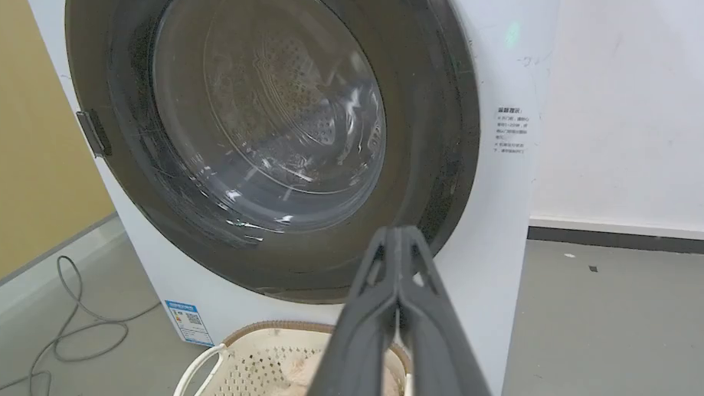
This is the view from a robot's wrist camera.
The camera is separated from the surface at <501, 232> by 411 millimetres.
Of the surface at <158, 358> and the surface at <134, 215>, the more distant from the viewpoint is the surface at <158, 358>.
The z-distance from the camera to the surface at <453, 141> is 346 millimetres.
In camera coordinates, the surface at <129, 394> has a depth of 700 millimetres.
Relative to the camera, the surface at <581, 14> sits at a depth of 694 millimetres.
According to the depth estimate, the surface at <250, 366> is 607 millimetres from the camera.
